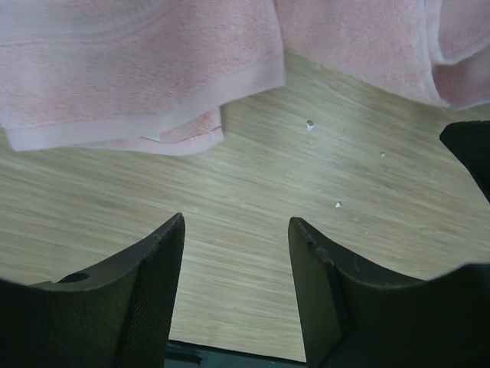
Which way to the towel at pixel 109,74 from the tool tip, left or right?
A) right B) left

B) left

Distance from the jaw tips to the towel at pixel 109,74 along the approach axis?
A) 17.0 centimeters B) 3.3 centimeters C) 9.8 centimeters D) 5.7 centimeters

C) 9.8 centimeters

